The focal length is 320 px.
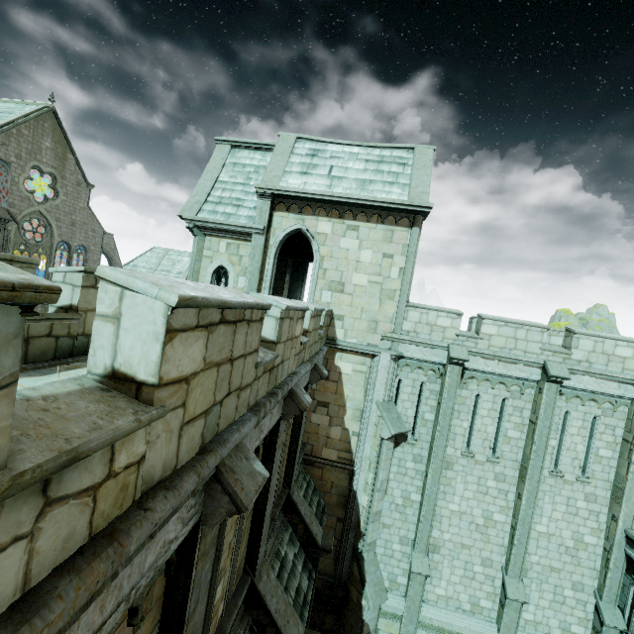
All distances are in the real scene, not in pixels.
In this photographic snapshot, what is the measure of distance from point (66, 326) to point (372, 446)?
10764 mm

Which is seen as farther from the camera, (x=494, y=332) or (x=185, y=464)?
(x=494, y=332)

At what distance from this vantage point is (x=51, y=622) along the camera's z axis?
1416 millimetres

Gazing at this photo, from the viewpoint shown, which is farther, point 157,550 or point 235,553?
point 235,553

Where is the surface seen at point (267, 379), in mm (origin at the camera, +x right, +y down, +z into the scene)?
(-766, 982, 4949)

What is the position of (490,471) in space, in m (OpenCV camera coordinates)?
(6.77, 6.00, 12.35)

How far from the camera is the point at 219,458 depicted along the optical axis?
308cm

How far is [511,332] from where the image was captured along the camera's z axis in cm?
1198

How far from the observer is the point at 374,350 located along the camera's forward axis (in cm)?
1242

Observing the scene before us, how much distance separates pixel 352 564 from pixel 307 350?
32.8ft

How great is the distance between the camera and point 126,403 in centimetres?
212

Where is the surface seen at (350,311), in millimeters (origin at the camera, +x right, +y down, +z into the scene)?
(1345, -221, 12852)

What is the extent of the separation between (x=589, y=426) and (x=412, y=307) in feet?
25.7

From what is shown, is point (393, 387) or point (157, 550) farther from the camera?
point (393, 387)

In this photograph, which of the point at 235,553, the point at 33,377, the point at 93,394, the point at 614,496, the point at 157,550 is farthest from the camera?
the point at 614,496

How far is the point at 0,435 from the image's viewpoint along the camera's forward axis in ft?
4.12

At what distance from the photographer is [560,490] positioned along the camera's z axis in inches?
472

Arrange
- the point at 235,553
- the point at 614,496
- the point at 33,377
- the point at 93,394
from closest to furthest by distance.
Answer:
the point at 93,394 → the point at 33,377 → the point at 235,553 → the point at 614,496

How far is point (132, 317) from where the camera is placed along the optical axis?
2.20 meters

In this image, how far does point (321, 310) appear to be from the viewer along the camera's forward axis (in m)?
9.53

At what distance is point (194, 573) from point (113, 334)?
2.77 meters

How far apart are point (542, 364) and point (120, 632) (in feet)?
44.4

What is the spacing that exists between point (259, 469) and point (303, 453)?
30.4 feet
